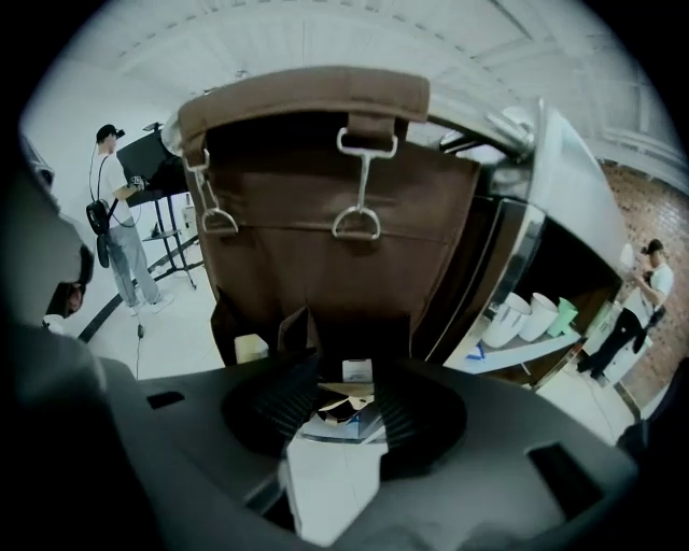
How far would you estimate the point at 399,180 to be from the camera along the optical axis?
0.087 m

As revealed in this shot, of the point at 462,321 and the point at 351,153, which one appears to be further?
the point at 462,321

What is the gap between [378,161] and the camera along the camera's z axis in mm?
82

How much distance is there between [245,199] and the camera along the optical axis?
9.4 centimetres

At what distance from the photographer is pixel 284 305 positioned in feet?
0.506

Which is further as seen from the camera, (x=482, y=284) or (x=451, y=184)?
(x=482, y=284)

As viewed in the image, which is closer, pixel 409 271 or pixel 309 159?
pixel 309 159

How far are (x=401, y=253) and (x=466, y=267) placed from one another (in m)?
0.066

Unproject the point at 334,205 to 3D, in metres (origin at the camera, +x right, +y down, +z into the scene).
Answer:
(-0.007, -0.043, 0.097)

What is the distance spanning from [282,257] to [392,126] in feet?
0.373

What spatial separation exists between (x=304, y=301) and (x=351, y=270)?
57 millimetres

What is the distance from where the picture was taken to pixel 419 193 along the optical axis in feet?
0.306

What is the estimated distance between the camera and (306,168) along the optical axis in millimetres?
85

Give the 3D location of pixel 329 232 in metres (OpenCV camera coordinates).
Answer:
(-0.011, -0.028, 0.111)

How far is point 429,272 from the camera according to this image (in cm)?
13.1

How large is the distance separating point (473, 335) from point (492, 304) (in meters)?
0.038

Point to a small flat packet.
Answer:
[342, 408]

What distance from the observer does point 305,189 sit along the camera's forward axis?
0.092 m
